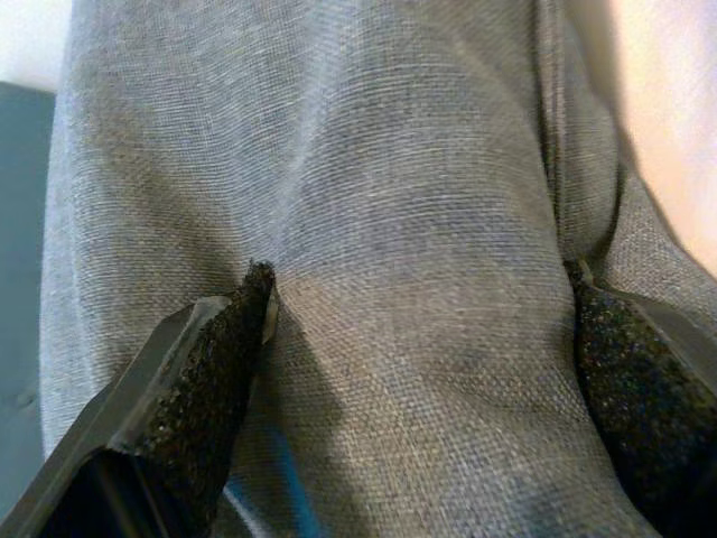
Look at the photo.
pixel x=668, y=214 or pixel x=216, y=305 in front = Pixel x=216, y=305.
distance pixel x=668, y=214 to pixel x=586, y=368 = 0.048 meters.
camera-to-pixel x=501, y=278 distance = 0.078 meters.
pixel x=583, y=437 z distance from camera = 0.073 meters.
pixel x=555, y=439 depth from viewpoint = 0.071 meters.
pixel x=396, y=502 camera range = 0.068 meters.
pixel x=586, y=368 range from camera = 0.084 meters.
